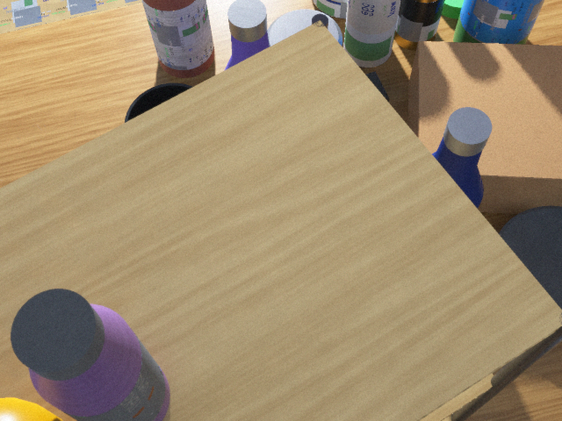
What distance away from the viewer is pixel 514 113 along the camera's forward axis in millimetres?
693

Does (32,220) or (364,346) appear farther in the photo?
(32,220)

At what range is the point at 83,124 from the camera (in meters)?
0.791

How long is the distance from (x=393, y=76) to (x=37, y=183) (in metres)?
0.491

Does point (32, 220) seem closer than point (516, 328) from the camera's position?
No

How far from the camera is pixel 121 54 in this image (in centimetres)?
82.9

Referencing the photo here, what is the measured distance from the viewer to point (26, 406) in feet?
1.012

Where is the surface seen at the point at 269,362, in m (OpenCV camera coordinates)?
(-0.006, 0.077, 0.367)

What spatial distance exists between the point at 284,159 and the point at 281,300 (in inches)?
3.32

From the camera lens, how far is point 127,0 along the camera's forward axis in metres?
2.055

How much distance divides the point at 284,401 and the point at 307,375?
17 mm

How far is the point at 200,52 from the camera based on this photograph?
0.784 metres

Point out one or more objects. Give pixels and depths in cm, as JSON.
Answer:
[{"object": "box", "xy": [522, 113], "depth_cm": 69.3}, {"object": "bottle", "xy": [88, 360], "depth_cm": 25.2}]

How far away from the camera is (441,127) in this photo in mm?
689

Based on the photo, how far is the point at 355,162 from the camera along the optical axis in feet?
1.361

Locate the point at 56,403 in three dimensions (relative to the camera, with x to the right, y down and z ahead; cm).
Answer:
(-8.5, 7.3, 27.4)

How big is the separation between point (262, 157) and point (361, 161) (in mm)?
56
